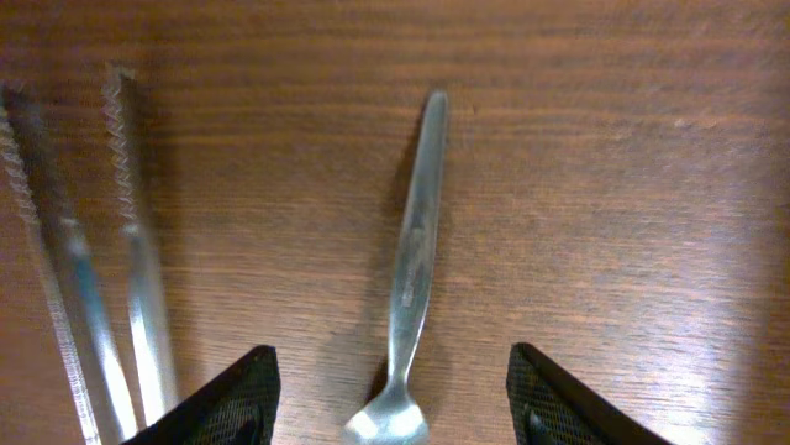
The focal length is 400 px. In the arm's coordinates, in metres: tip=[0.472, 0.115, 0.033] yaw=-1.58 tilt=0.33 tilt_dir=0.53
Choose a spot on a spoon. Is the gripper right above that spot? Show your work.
Spoon: at (388, 422)
Going straight down, the gripper lands at: (413, 306)
Gap right in the image ≈ -0.008 m
Gap up in the image ≈ -0.042 m
Image right, in the arm's axes = (cos(yaw), sin(yaw)) = (cos(-1.58), sin(-1.58)) = (-0.009, -1.000)
Image up, in the arm's axes = (-sin(yaw), cos(yaw)) = (1.000, -0.009)
Move = gap right × image right + gap up × image up = -0.008 × (-0.009, -1.000) + (-0.042) × (1.000, -0.009) = (-0.042, 0.008) m
Target = tip + move = (0.472, 0.115) + (-0.042, 0.008) = (0.430, 0.123) m
Length of the move = √((-0.042)² + 0.008²) = 0.043 m
Lined up (within 0.02 m)? 0.043 ≥ 0.02, so no
